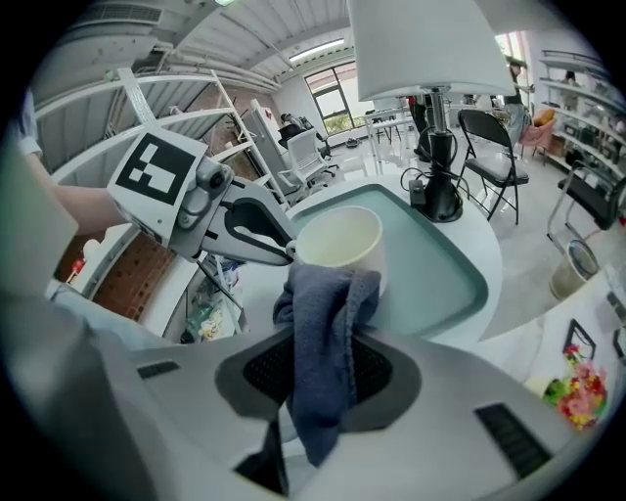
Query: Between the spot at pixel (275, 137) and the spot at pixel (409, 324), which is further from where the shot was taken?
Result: The spot at pixel (275, 137)
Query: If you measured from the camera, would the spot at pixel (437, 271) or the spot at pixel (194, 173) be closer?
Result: The spot at pixel (194, 173)
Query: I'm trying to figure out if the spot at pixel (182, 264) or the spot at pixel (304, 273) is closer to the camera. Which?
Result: The spot at pixel (304, 273)
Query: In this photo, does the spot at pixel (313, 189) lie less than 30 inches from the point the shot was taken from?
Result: No
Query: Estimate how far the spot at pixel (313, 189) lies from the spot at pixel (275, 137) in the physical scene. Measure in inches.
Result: Approximately 41.6 inches
